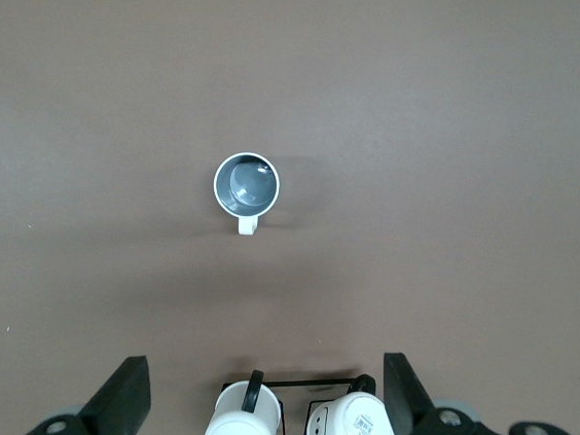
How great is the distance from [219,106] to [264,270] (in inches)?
10.11

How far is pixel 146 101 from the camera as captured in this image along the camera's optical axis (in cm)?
58.9

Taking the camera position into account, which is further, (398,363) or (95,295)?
(95,295)

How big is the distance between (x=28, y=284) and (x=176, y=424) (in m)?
0.33

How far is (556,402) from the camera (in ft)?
2.06

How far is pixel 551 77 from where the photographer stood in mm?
568

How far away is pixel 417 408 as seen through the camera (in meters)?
0.11

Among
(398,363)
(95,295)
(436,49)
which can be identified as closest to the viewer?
(398,363)

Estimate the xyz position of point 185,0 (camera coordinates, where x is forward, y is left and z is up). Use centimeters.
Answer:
(56.9, 15.0, 31.2)

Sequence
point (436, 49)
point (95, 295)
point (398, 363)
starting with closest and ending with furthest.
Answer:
point (398, 363) → point (436, 49) → point (95, 295)

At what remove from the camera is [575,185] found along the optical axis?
1.923 ft

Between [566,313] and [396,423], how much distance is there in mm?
627

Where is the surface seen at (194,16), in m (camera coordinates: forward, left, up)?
(0.572, 0.137, 0.290)

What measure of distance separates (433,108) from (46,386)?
0.75 metres

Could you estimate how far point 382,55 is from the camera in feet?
1.87

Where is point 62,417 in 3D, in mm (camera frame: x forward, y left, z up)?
(110, 63, -56)

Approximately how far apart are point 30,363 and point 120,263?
229mm

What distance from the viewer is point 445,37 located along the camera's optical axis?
0.56 metres

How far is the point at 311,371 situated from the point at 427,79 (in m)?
0.48

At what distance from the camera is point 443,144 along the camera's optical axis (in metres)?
0.58

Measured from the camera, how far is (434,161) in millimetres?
588

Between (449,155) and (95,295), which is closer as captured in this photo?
(449,155)
